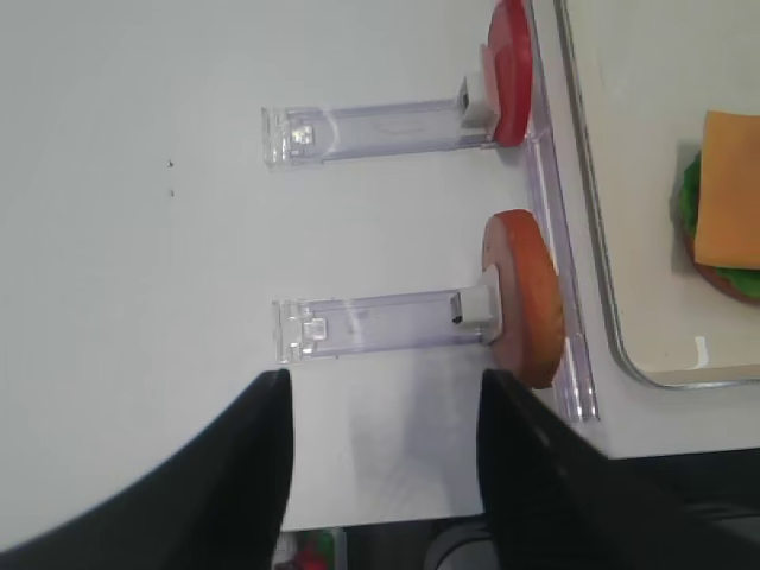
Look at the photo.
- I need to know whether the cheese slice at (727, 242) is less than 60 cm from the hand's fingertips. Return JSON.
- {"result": true}
